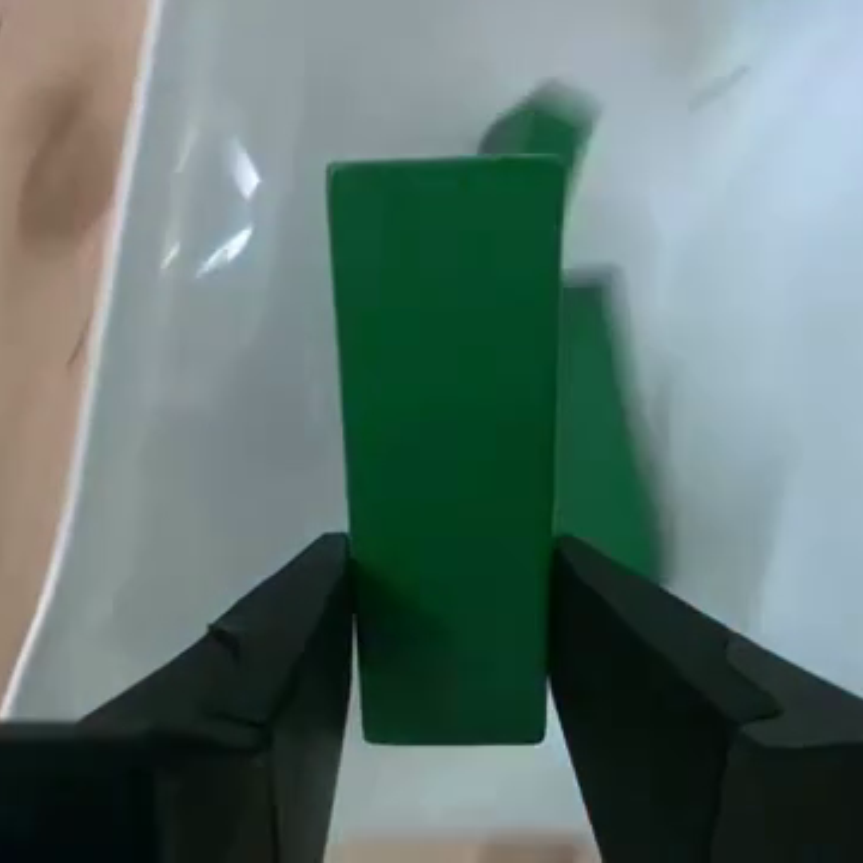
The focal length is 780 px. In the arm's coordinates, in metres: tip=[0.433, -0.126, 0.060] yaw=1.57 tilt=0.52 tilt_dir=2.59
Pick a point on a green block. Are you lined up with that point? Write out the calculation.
Green block: pixel (442, 408)
Where the gripper would land: (458, 574)
Gap right in the picture ~ -0.011 m
Gap up in the picture ~ 0.021 m
Picture right, in the arm's axes = (cos(yaw), sin(yaw)) = (cos(1.57), sin(1.57)) = (0.001, 1.000)
Picture up, in the arm's axes = (-sin(yaw), cos(yaw)) = (-1.000, 0.001)
Move = gap right * picture right + gap up * picture up = -0.011 * (0.001, 1.000) + 0.021 * (-1.000, 0.001) = (-0.021, -0.011) m
New position = tip + move = (0.433, -0.126) + (-0.021, -0.011) = (0.412, -0.137) m
Distance to move = sqrt((-0.021)**2 + (-0.011)**2) = 0.024 m
Lined up (within 0.02 m)? 0.024 >= 0.02, so no
